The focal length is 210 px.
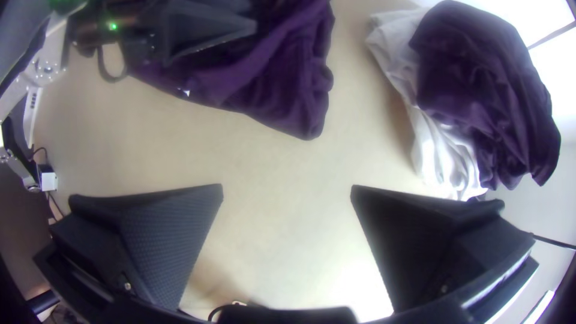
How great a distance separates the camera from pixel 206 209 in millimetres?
87

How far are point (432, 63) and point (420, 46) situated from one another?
25 millimetres

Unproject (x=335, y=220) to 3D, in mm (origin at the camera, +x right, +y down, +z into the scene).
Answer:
(68, 122, 280)

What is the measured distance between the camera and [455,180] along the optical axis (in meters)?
0.222

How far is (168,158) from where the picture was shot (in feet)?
0.934

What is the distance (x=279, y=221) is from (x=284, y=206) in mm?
23

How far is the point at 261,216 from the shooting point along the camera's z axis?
280 millimetres

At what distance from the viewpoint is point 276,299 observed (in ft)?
0.887

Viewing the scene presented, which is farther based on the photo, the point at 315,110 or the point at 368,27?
the point at 368,27

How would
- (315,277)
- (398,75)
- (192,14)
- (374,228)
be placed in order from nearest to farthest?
(374,228) < (192,14) < (398,75) < (315,277)

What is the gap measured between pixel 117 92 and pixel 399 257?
461mm

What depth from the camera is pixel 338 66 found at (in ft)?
0.960

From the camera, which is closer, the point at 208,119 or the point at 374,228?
the point at 374,228

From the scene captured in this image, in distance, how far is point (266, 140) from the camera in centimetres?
28.6

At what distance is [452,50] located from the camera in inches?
6.11

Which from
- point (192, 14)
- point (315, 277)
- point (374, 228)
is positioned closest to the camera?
point (374, 228)

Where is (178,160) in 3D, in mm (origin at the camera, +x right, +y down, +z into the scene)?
(-169, 35, 284)

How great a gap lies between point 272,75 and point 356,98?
5.04 inches

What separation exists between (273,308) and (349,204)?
0.765 ft

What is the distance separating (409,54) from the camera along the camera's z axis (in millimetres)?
212

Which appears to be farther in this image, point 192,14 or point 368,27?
point 368,27

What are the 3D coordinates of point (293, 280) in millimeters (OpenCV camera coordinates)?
(8, 230, 273)

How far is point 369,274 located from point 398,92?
0.307 m
